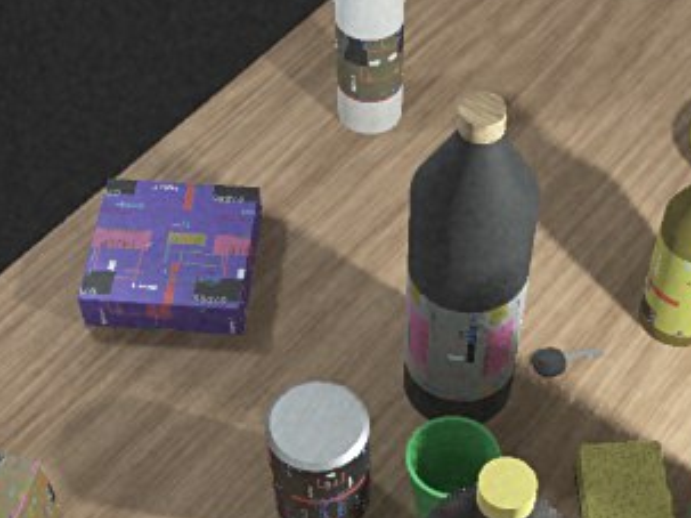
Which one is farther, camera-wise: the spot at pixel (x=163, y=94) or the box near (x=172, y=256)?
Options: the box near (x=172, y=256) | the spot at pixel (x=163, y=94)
the spot at pixel (x=163, y=94)

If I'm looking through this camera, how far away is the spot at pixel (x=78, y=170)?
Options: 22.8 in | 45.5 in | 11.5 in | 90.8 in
90.8 in

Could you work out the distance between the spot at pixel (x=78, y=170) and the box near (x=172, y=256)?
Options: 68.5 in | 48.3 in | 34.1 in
48.3 in

